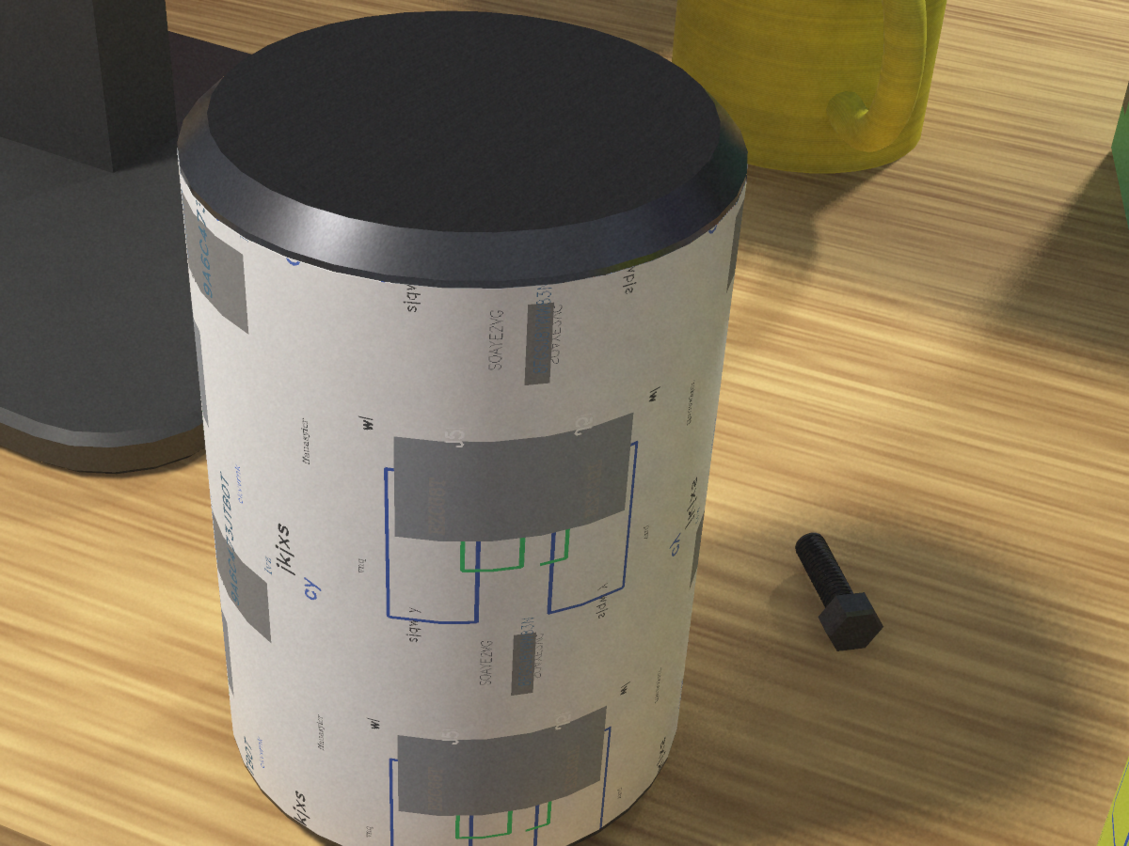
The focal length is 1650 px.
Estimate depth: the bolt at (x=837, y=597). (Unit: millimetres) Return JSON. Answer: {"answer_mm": 292}
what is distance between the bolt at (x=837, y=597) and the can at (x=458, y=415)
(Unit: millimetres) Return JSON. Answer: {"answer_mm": 117}
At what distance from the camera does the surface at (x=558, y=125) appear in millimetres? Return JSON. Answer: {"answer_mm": 211}
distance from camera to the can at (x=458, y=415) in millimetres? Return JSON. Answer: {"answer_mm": 197}
